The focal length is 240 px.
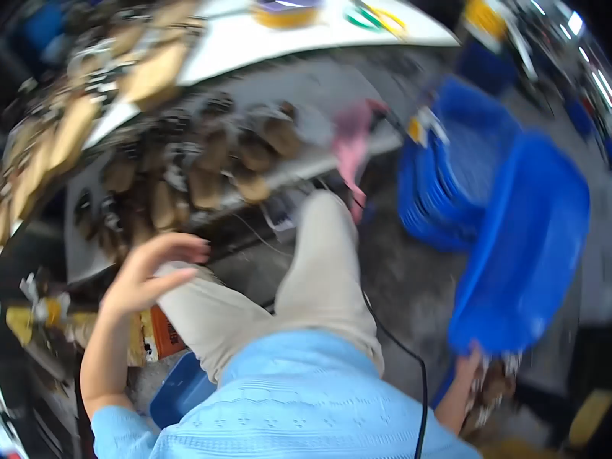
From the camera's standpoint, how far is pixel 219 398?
0.652 feet

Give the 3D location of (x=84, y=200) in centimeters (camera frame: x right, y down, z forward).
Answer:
(-81.5, -11.9, 58.1)

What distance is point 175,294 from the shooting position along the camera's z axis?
51.6cm

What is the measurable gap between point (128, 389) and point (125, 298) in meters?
1.230

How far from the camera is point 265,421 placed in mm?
170

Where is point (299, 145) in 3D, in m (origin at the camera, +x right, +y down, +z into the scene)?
(-0.016, -0.228, 0.611)

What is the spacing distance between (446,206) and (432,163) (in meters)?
0.139

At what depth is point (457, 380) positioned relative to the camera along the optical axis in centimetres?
39.5

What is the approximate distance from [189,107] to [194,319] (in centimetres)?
67.8

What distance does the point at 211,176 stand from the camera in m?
0.557

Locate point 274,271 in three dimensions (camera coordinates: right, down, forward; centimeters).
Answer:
(-14.6, 19.5, 108.3)

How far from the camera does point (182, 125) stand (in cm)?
66.1

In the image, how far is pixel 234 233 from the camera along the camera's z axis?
0.979m

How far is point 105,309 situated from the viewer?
20.2 centimetres

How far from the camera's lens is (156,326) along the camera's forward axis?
0.667m

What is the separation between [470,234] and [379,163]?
0.548 m

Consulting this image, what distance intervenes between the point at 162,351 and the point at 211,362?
35.7cm

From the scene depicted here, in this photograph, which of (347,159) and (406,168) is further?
(406,168)

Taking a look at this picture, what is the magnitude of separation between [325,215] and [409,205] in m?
0.416
